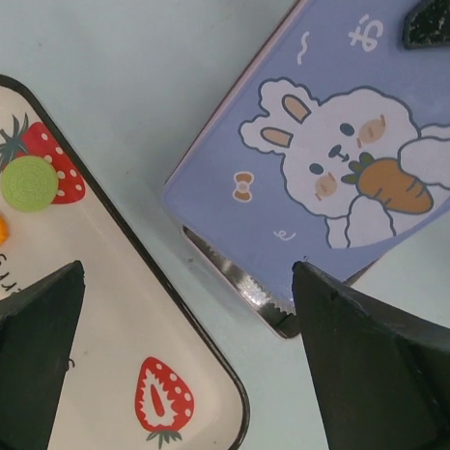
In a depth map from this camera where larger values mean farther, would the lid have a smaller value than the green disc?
yes
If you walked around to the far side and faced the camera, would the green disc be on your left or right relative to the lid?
right
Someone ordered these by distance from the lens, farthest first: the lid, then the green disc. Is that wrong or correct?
wrong
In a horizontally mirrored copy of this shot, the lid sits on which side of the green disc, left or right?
left
